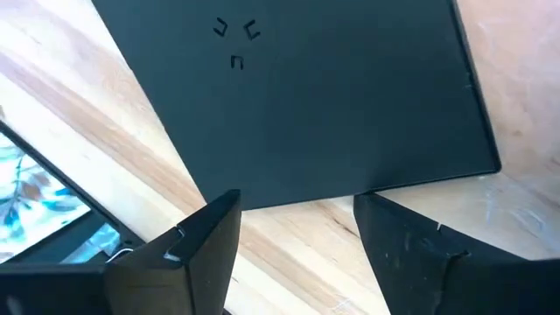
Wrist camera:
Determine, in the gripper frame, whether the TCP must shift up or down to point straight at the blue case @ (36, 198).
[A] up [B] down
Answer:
[B]
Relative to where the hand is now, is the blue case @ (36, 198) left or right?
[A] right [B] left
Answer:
[B]
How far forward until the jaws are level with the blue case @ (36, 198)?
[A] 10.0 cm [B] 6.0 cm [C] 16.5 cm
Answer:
[A]
